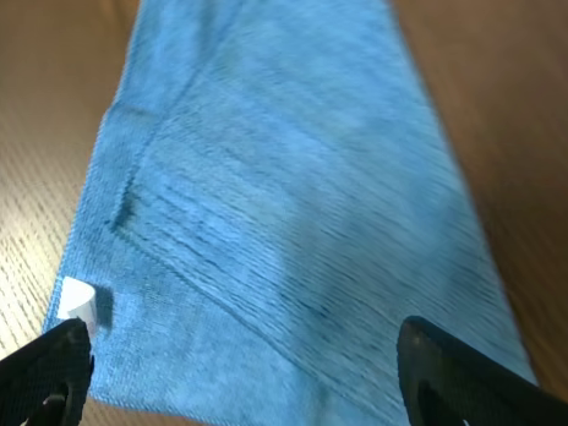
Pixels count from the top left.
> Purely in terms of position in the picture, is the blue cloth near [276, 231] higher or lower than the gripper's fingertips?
In the picture, the blue cloth near [276, 231] appears higher than the gripper's fingertips.
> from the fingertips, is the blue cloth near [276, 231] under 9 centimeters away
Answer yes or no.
no
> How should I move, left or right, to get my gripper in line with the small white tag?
Relative to the gripper, the small white tag is on the left.
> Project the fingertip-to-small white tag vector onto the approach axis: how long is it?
The approach depth from the fingertips to the small white tag is about 9.3 centimeters.
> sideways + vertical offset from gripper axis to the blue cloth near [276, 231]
Aligning the claw with the blue cloth near [276, 231] in the tool frame takes 1.9 centimeters to the right and 2.9 centimeters down.
